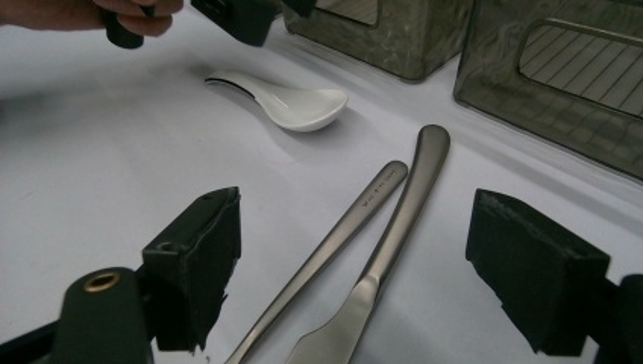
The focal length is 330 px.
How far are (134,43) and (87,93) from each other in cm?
7.5

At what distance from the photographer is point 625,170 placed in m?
0.160

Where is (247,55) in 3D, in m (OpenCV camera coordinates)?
(-0.064, -0.110, 0.286)

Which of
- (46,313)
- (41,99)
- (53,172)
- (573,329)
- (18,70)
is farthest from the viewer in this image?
(18,70)

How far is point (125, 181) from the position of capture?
205 millimetres

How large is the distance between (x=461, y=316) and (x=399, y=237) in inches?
1.59

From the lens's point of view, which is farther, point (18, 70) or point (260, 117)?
point (18, 70)

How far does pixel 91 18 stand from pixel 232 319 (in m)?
0.234

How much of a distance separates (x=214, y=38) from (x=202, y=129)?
0.136 m

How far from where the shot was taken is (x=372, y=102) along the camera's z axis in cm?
22.2

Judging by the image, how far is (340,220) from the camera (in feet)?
0.540

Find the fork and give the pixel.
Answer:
(341, 234)

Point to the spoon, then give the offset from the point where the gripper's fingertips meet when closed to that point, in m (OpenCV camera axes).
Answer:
(296,103), offset (-0.026, -0.059, 0.110)

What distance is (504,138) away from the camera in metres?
0.185

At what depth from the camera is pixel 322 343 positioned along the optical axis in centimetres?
12.9

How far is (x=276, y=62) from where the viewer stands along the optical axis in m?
0.272

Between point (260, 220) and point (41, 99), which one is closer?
point (260, 220)

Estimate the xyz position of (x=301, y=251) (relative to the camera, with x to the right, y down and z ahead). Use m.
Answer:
(-0.010, 0.033, 0.158)

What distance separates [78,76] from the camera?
302 mm
